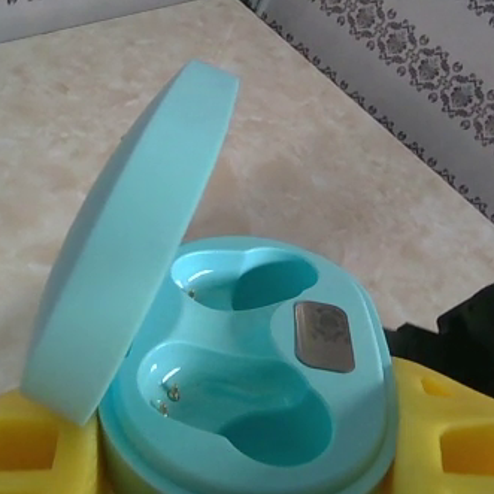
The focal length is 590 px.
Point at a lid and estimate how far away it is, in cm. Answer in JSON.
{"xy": [127, 230], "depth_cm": 6.6}
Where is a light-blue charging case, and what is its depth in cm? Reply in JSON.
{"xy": [230, 360], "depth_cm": 8.1}
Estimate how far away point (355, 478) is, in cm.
6.7
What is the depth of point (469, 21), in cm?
76.0
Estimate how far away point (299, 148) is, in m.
0.706
